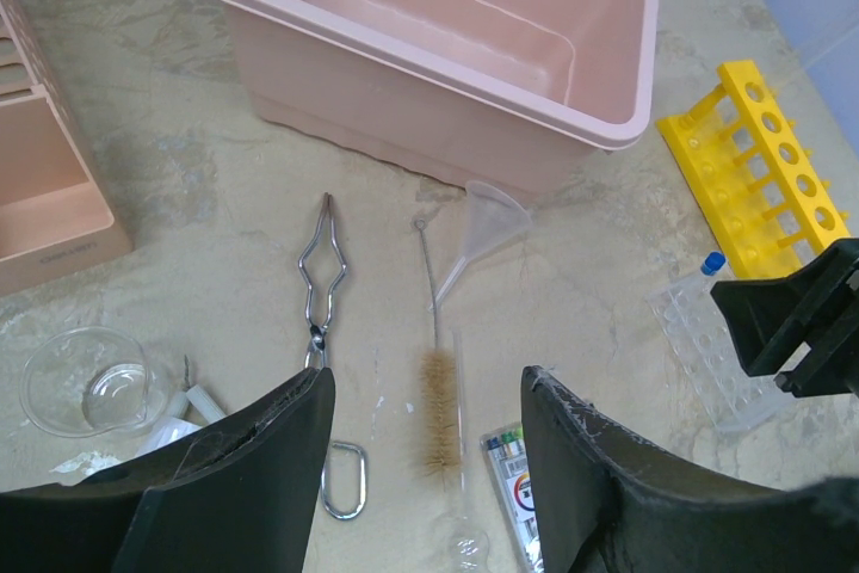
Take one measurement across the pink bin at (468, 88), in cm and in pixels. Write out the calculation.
True size ~ 28.2 cm
Opposite edges: (252, 100), (649, 100)
Apparent size = 649 - 252 = 397 px
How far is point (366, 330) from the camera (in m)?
0.379
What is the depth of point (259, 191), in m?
0.391
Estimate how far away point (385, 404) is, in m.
0.366
